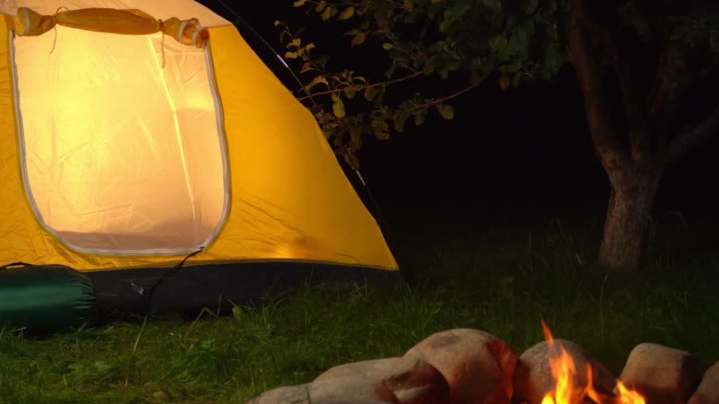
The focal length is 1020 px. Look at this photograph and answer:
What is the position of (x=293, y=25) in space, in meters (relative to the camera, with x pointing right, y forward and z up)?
(-0.65, 9.98, 1.73)

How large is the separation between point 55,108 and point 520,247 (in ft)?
9.85

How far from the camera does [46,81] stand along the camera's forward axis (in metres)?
5.26

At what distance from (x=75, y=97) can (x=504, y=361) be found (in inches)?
122

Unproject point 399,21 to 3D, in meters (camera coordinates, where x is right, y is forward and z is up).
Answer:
(0.34, 8.87, 1.57)

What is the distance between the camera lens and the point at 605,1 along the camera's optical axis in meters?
5.51

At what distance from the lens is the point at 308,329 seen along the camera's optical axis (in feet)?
13.9

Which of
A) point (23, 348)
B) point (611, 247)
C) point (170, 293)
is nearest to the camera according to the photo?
point (23, 348)

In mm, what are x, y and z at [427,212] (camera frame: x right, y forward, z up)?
(582, 8774, -92)

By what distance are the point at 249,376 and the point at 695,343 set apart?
1720 millimetres

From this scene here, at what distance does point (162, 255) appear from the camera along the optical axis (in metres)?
5.02

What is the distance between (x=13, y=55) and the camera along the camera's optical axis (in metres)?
5.02

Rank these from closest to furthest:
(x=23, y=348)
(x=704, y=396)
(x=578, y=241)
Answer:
1. (x=704, y=396)
2. (x=23, y=348)
3. (x=578, y=241)

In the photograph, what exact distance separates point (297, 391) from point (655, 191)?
3.51 meters

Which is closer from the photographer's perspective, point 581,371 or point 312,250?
point 581,371

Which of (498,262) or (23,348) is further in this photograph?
(498,262)

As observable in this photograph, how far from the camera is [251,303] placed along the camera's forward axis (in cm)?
481

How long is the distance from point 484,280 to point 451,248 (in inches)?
51.6

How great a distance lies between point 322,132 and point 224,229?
0.81 metres

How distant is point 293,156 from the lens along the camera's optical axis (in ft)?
17.0

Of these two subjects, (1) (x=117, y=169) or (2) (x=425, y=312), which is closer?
(2) (x=425, y=312)

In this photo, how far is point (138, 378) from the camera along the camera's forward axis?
12.2 feet

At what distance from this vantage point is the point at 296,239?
5054 mm
